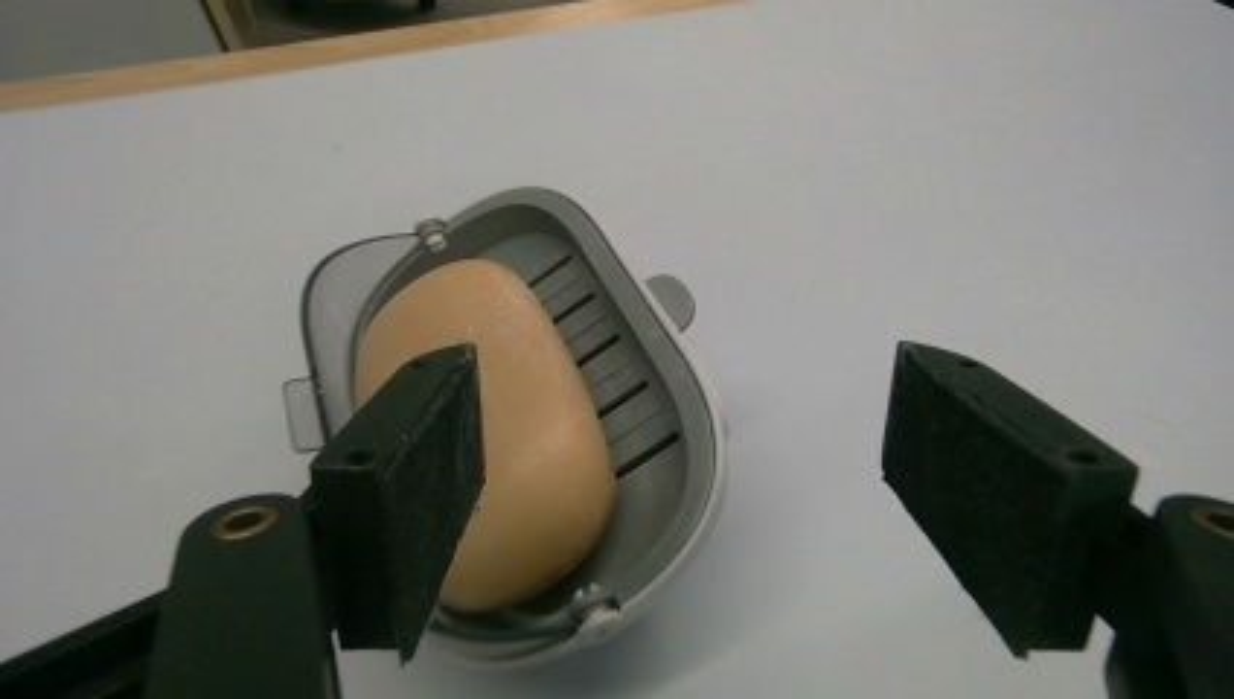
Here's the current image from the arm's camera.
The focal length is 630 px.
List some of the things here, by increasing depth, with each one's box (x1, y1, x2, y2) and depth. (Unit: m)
- orange soap bar: [355, 259, 617, 612]; 0.137 m
- gray plastic soap dish: [285, 189, 725, 667]; 0.163 m

